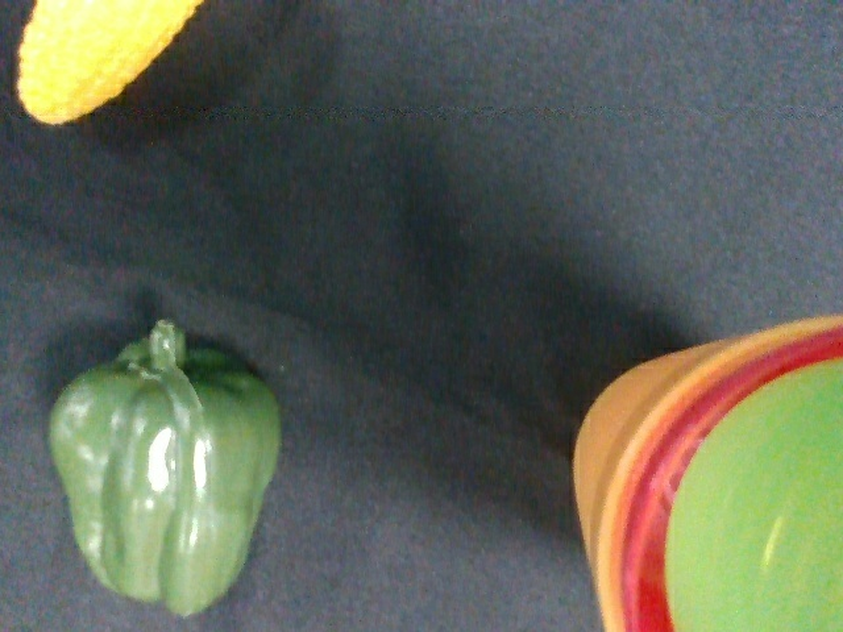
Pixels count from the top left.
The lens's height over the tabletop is 20.7 centimeters.
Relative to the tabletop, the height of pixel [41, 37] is 2.1 centimeters.
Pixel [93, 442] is 3.8 centimeters above the tabletop.
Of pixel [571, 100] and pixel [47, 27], pixel [47, 27] is higher.
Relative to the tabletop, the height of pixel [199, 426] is 4.3 centimeters.
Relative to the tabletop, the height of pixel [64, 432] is 3.6 centimeters.
